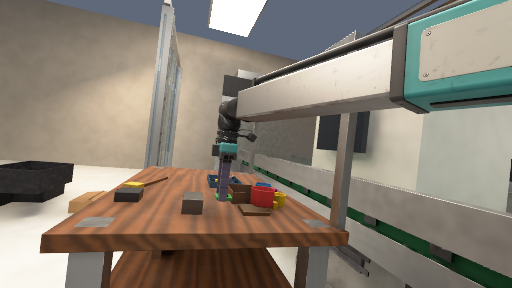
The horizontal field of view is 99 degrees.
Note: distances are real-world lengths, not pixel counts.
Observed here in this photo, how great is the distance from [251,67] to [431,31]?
740.6 cm

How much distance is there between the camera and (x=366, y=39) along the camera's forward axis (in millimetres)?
342

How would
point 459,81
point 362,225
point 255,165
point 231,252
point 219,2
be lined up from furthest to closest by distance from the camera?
point 219,2 → point 255,165 → point 362,225 → point 231,252 → point 459,81

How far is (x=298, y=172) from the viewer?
1.884 meters

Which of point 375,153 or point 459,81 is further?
point 375,153

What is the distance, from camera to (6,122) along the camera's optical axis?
5514 mm

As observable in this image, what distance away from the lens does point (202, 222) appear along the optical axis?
0.593 metres

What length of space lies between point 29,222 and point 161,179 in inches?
94.23

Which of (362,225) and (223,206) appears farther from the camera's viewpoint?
(362,225)

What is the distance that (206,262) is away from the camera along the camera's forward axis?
99.3 cm

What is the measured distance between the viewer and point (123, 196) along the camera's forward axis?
0.686 metres

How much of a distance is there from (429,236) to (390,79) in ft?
2.839

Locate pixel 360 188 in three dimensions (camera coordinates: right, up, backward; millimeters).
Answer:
(569, -242, -1191)

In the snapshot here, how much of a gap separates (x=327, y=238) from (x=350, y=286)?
1.309 metres

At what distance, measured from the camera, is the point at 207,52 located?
6.832 metres

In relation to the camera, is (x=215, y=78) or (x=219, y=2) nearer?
(x=219, y=2)

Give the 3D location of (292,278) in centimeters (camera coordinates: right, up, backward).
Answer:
(30.5, -112.5, -182.9)

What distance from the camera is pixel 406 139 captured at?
4.222 ft

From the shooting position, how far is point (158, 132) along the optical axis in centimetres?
320.2

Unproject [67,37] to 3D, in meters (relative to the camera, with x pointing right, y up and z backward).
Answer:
(-5.017, 2.834, -5.820)

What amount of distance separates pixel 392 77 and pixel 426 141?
1.232 metres

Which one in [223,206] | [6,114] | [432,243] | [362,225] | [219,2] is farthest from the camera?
[6,114]

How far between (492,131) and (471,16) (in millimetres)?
1716
